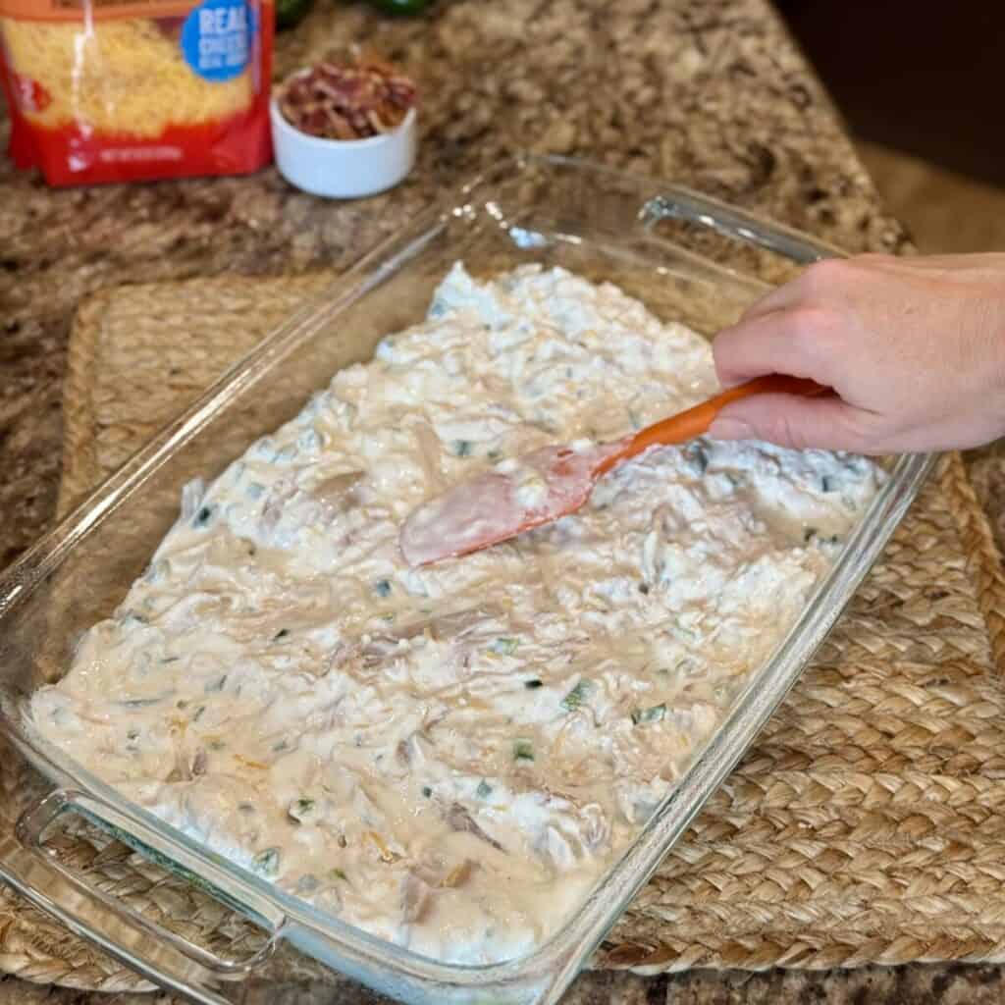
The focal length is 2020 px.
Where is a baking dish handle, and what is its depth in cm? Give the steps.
Pixel: (736, 226)
Endpoints: (647, 200), (844, 256)
Apparent size = √((844 − 647)² + (256 − 200)²) = 205 px
Physical size ≈ 9.8 cm
Depth = focal length × physical size ÷ apparent size = 2020 × 9.8 ÷ 205 = 96.6 cm
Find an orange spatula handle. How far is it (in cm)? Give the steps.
Pixel: (709, 412)
Endpoints: (604, 466), (815, 382)
Apparent size = √((815 − 604)² + (466 − 382)²) = 227 px
Physical size ≈ 9.3 cm
Depth = focal length × physical size ÷ apparent size = 2020 × 9.3 ÷ 227 = 82.8 cm
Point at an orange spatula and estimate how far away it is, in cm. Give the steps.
Pixel: (554, 480)
Endpoints: (403, 547), (810, 381)
Apparent size = √((810 − 403)² + (547 − 381)²) = 440 px
Physical size ≈ 18.0 cm
Depth = focal length × physical size ÷ apparent size = 2020 × 18.0 ÷ 440 = 82.6 cm
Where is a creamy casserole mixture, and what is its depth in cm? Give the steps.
Pixel: (459, 658)
Endpoints: (152, 808), (857, 458)
Apparent size = √((857 − 152)² + (808 − 458)²) = 787 px
Physical size ≈ 30.8 cm
Depth = focal length × physical size ÷ apparent size = 2020 × 30.8 ÷ 787 = 79.1 cm
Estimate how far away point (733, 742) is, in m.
0.743
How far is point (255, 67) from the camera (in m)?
0.992
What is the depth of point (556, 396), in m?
0.880
